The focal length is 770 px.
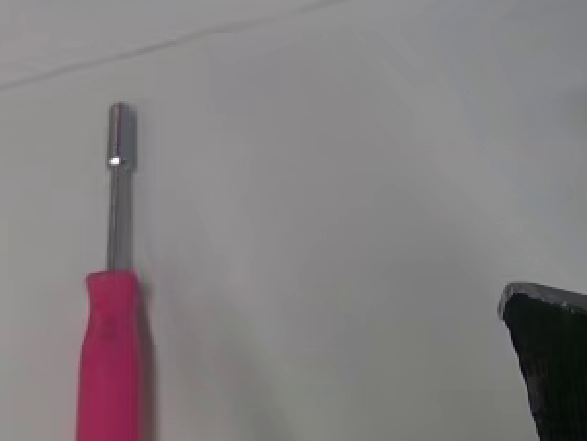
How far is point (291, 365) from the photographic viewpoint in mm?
244

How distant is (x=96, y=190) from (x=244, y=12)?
116 millimetres

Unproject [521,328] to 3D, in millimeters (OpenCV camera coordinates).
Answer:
(29, 14, 104)

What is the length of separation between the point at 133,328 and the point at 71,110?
4.52 inches

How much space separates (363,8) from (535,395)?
27.4 cm

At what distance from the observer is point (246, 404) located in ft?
0.772

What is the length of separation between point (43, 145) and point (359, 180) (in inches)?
4.82

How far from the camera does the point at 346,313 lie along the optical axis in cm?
25.7

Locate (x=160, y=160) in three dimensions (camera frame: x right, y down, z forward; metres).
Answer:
(-0.051, -0.023, 0.291)

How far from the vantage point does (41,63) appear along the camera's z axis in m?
0.323

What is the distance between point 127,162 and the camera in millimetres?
288

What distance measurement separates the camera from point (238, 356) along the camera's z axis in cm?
24.5

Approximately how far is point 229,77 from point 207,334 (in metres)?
0.121

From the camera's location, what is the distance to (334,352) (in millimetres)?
248

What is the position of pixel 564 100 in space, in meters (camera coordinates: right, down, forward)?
(0.103, -0.046, 0.316)

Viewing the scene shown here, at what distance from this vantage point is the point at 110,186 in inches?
11.07

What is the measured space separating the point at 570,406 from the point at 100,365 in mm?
159

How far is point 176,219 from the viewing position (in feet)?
0.902
